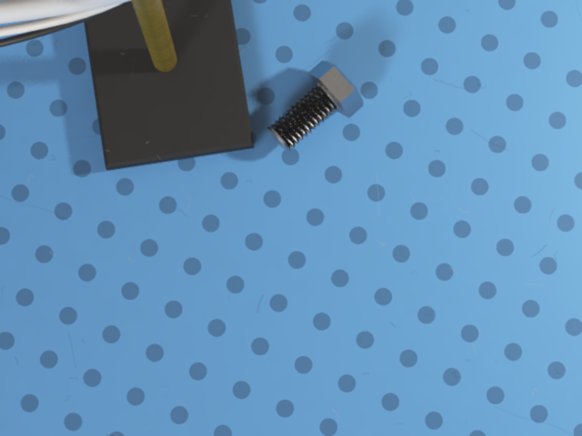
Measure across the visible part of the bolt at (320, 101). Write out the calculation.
Real size ≈ 5.5 cm
Edges: (276, 141), (348, 78)
Apparent size = √((348 − 276)² + (141 − 78)²) = 96 px
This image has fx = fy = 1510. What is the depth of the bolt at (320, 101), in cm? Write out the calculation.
Distance from the camera = focal length × real size ÷ apparent size = 1510 × 5.5 ÷ 96 = 86.5 cm
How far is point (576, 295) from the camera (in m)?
0.89
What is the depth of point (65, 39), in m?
0.90
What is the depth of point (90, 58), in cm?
88.1
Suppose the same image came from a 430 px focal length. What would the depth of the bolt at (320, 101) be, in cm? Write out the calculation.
Distance from the camera = focal length × real size ÷ apparent size = 430 × 5.5 ÷ 96 = 24.6 cm
